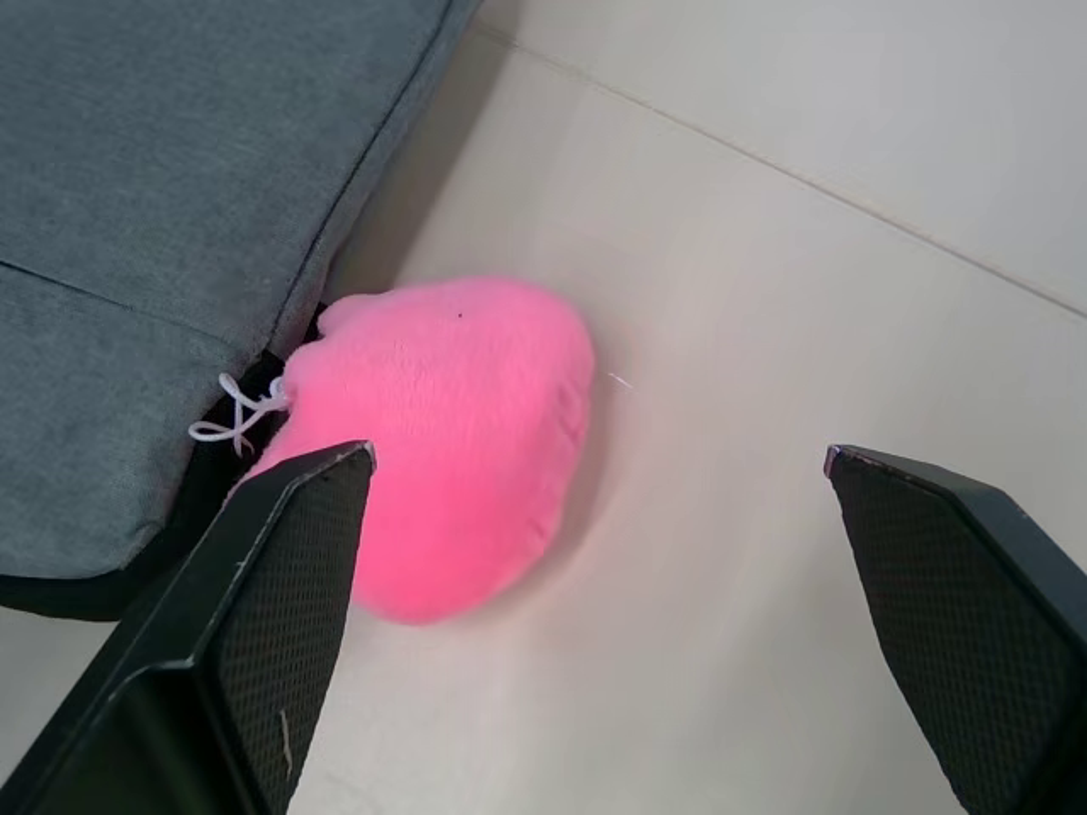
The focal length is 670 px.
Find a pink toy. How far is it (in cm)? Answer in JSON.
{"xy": [450, 444], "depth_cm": 16.2}
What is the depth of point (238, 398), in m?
0.171
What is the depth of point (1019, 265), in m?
0.204
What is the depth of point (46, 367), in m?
0.179
